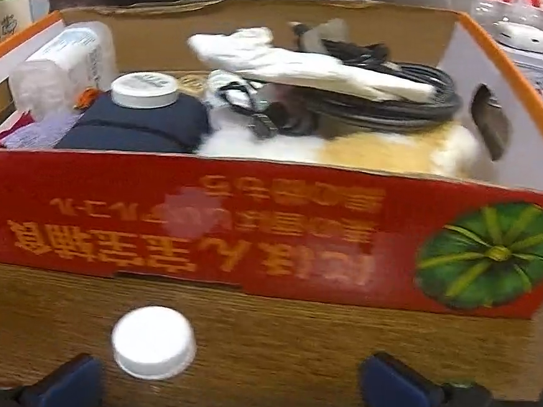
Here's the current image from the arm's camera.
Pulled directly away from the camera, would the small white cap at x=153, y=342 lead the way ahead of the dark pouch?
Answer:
no
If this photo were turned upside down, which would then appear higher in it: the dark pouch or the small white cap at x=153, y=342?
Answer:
the small white cap
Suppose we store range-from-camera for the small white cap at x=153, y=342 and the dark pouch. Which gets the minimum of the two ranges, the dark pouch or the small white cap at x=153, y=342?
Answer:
the small white cap
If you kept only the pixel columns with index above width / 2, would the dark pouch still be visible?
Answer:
no
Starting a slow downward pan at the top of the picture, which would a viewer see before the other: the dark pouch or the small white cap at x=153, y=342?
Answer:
the dark pouch
